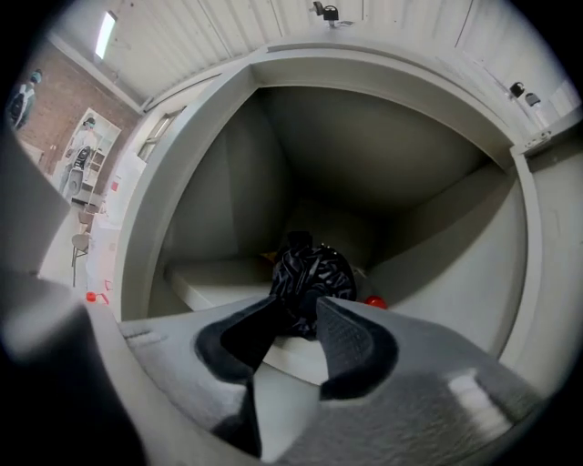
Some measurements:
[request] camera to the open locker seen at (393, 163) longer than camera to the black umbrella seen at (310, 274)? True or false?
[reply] True.
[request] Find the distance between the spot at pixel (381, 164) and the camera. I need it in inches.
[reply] 6.7 in.
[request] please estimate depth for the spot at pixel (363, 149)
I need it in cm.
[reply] 16.2 cm.
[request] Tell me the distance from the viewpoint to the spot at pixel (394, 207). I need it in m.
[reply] 0.260 m.
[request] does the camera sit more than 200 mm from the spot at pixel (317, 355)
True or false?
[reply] False.
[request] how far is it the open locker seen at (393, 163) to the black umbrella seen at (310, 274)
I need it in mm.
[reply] 186 mm.
